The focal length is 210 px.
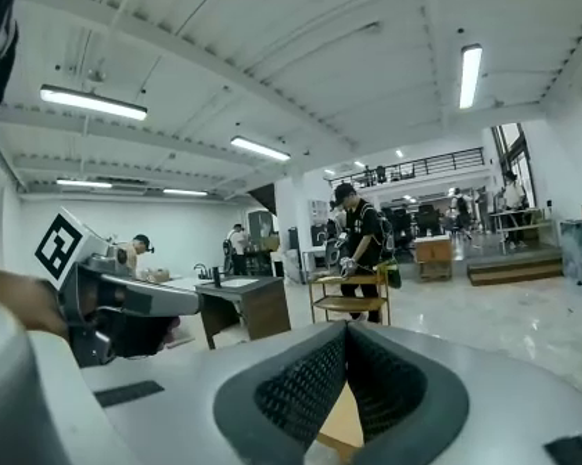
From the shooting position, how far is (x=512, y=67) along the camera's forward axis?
1142 mm

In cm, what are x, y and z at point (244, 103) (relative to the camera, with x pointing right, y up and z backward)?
(-66.5, 162.3, -246.7)

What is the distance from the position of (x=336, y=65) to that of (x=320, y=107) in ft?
2.681

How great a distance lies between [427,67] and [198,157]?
408.9 cm

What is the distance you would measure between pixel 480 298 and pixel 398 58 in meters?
3.030

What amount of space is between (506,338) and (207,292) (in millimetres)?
2636

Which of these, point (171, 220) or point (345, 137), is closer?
point (345, 137)

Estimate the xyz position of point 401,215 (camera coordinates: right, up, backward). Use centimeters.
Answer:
(237.9, 37.0, -410.3)

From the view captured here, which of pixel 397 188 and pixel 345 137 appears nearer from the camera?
pixel 345 137

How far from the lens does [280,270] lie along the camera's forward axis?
4.917m

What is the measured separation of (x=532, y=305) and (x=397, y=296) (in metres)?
1.788

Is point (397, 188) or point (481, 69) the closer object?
point (481, 69)

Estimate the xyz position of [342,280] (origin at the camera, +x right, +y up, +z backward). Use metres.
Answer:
(0.440, -0.424, -1.769)

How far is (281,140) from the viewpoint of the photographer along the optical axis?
3.607 metres

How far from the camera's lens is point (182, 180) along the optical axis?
480.2cm

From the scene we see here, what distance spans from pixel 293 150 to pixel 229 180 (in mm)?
2079

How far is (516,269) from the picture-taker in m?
1.956

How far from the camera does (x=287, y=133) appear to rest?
337.5 cm

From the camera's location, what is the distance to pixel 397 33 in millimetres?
1289

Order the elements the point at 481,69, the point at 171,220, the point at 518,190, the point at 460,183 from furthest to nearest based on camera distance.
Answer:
the point at 171,220 → the point at 460,183 → the point at 518,190 → the point at 481,69

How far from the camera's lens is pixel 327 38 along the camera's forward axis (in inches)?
57.88

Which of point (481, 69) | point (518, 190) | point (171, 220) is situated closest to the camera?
point (481, 69)

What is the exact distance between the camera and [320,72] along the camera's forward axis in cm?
196.0
